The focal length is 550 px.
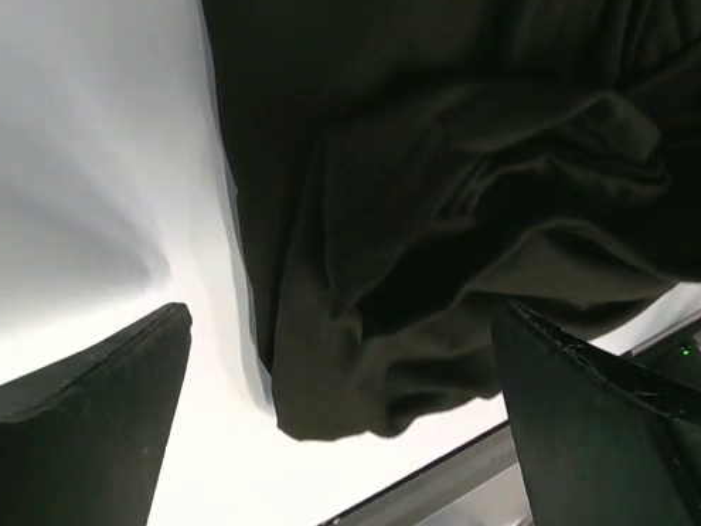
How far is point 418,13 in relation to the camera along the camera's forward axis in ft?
0.42

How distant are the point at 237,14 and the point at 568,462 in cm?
10.7

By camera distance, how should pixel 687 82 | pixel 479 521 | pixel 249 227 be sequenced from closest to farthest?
pixel 249 227
pixel 687 82
pixel 479 521

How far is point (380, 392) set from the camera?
0.699 ft

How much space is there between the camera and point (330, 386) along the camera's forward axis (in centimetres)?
19.8

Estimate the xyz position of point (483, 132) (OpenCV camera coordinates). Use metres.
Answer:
(0.035, -0.035, 0.146)

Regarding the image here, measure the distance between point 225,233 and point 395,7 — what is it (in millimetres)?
76

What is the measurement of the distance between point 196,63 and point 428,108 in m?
0.06

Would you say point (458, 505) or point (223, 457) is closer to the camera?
point (223, 457)

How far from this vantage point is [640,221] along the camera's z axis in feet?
0.60

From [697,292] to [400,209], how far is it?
1.492 ft

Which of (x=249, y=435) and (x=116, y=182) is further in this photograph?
(x=249, y=435)

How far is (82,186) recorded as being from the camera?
12.6 centimetres

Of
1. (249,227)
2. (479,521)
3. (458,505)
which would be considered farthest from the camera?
(479,521)

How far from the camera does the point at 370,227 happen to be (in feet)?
0.47

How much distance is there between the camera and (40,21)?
0.10m

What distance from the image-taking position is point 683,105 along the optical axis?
187mm

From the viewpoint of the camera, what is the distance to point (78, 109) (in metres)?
0.11

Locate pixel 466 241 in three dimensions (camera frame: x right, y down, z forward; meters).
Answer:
(0.034, -0.006, 0.164)

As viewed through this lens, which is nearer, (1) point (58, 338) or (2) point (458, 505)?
(1) point (58, 338)

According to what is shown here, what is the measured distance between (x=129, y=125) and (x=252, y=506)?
24.9 centimetres

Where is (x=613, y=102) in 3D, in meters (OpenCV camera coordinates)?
(0.075, -0.045, 0.155)

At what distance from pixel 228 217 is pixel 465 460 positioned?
37.9cm
